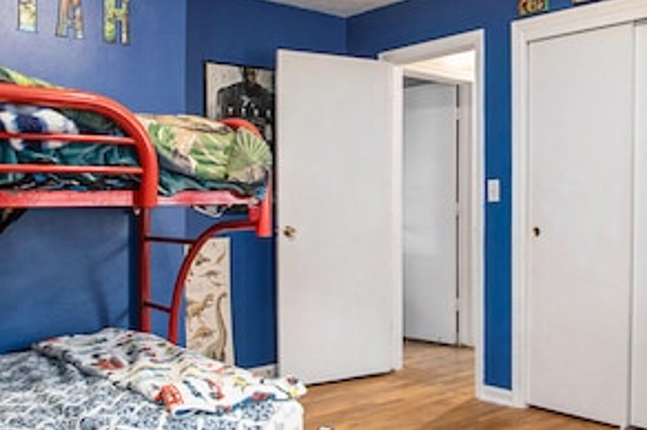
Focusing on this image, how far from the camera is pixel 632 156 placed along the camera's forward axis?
3106mm

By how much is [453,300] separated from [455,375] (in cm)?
90

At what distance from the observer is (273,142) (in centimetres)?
423

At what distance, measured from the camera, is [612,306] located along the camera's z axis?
10.6ft

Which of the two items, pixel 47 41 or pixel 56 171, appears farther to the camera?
pixel 47 41

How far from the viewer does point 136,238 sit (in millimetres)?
3201

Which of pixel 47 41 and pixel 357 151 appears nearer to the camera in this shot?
pixel 47 41

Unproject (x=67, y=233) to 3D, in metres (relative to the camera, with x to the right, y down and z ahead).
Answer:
(-1.02, 0.07, 3.02)

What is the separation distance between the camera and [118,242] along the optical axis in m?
3.15

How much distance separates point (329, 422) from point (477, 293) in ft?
3.46

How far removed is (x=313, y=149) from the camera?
4179 millimetres

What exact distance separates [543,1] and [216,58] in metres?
1.90

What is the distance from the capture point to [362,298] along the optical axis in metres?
4.32

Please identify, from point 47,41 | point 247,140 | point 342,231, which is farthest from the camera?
point 342,231

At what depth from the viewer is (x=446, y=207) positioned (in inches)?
202

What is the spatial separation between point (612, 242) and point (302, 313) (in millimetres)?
1836

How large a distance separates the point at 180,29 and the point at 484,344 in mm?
2256

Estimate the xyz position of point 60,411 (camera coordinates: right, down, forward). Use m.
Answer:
(-0.68, 0.52, 1.97)

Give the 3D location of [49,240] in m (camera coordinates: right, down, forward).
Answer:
(-1.07, 0.10, 2.98)

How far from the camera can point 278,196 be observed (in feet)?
13.5

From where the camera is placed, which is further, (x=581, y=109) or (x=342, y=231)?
(x=342, y=231)

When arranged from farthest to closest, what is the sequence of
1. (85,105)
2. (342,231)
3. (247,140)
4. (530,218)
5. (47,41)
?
(342,231)
(530,218)
(47,41)
(247,140)
(85,105)

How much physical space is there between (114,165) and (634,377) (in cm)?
253
